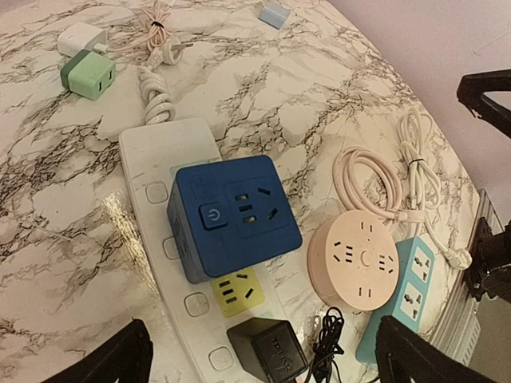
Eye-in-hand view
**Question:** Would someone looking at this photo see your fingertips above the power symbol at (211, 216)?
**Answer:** No.

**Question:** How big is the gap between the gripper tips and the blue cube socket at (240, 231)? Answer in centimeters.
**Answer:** 5.7 cm.

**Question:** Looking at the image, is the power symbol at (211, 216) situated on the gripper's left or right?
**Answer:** Left.

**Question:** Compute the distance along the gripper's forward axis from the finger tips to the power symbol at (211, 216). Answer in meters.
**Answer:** 0.053 m.

